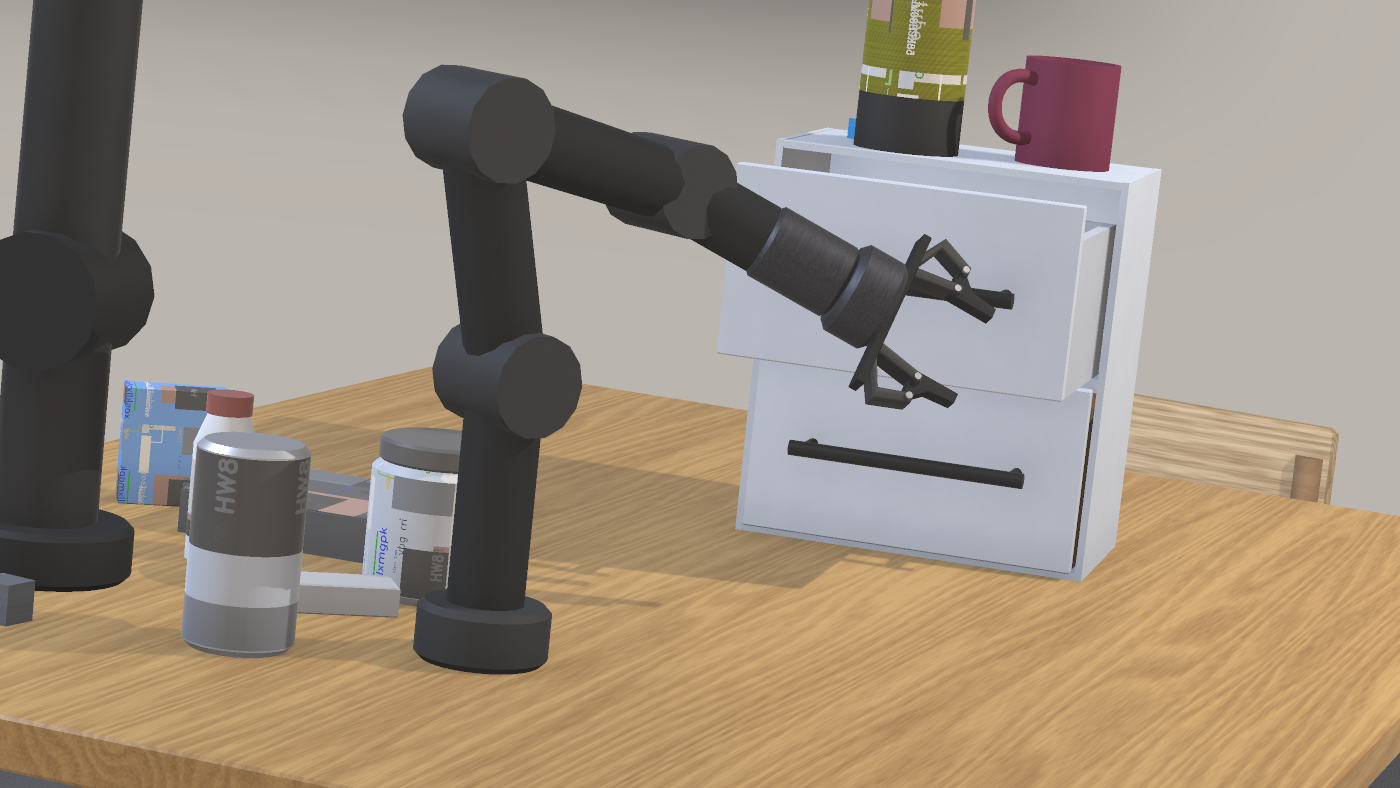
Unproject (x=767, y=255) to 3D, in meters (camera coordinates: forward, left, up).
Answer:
(2.349, -0.043, 0.088)

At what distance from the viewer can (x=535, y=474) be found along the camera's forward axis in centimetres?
216.5

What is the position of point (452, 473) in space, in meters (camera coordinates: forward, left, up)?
(2.299, 0.154, -0.050)

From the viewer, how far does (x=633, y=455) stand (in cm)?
294.6

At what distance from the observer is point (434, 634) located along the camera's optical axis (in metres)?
2.155

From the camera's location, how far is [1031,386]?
246.8 cm

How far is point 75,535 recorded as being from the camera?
2249mm

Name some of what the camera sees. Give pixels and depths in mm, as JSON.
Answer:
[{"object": "box", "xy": [158, 440], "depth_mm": 2537}]

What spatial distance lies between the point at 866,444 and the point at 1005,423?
4.02 inches

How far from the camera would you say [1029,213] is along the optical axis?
2.454 meters

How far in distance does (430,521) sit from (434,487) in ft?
0.071

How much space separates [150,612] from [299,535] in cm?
13.8

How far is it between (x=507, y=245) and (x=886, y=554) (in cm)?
61.5

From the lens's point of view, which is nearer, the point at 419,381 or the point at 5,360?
the point at 5,360

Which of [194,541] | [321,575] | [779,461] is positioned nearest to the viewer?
[194,541]

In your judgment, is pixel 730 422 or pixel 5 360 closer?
pixel 5 360

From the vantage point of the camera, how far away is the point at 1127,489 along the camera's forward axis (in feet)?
9.945

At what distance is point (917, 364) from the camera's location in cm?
248.7
